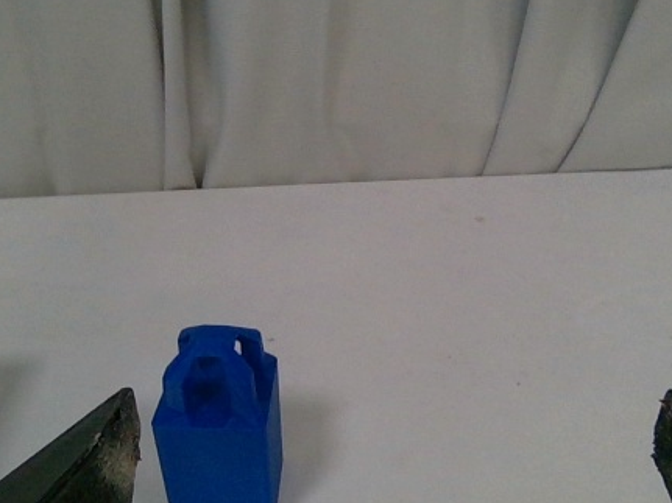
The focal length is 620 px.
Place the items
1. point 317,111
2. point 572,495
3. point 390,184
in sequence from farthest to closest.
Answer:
point 390,184
point 317,111
point 572,495

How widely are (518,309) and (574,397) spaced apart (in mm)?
92

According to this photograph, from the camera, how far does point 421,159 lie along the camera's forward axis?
0.618m

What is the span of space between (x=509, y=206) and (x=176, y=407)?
0.417 meters

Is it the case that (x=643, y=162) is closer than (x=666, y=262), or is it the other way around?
(x=666, y=262)

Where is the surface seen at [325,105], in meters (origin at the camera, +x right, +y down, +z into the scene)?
(-0.010, -0.132, 0.565)

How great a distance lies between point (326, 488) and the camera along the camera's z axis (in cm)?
30.3

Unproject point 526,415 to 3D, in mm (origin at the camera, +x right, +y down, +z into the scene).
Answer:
(108, 93, 349)

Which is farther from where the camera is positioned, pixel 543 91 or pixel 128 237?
pixel 543 91

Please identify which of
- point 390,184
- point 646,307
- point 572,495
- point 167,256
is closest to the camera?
point 572,495

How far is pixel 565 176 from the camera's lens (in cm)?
64.5

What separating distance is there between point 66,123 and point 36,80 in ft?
0.140

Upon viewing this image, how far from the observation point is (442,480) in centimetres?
30.8

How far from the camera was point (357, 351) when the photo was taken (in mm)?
397

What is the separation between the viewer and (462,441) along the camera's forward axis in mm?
331

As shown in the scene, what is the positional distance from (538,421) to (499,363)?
0.051 metres

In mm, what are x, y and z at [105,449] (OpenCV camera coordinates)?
(-32, 27, 85)

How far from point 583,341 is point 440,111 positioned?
0.268 metres

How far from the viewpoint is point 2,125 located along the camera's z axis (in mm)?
546

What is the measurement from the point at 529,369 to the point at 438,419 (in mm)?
77

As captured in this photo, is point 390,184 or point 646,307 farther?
point 390,184

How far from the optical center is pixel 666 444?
0.312ft

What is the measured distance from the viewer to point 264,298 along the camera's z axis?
17.68 inches
